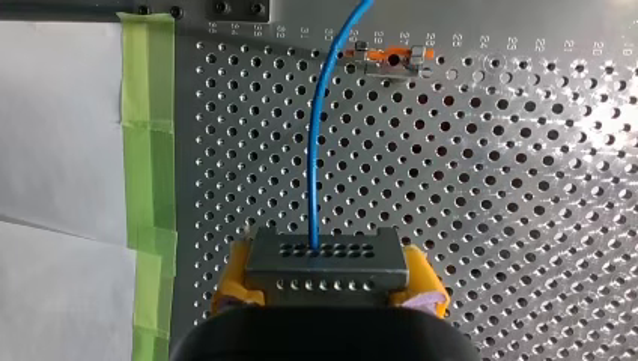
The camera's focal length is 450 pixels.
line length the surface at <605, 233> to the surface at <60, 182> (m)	0.486
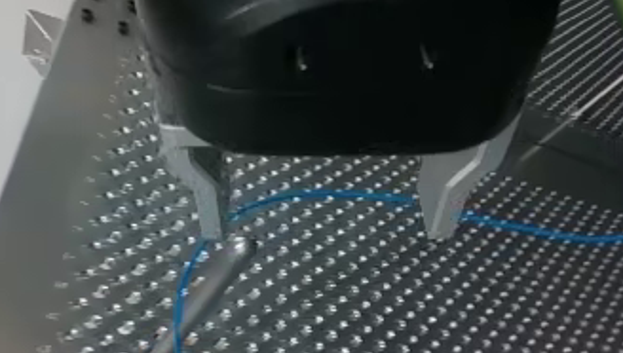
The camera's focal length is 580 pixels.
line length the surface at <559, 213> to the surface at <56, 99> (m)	0.494
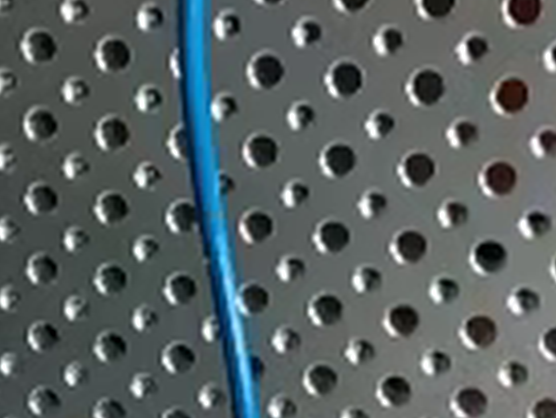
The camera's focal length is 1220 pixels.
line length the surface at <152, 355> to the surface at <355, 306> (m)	0.060
